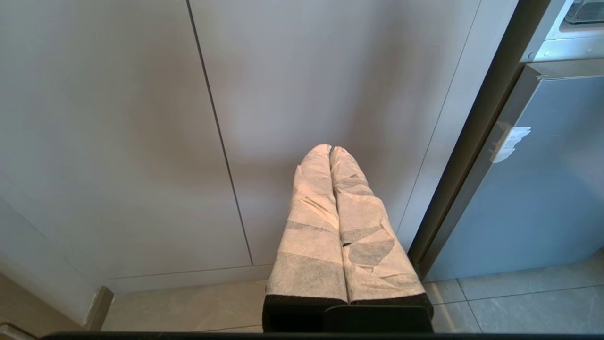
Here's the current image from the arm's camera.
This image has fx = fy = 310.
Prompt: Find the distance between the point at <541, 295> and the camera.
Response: About 1.058 m

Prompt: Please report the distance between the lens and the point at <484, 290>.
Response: About 1.074 m

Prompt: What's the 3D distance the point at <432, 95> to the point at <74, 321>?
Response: About 1.130 m

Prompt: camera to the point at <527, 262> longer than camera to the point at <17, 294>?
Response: Yes

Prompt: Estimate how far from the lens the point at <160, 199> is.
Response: About 0.737 m

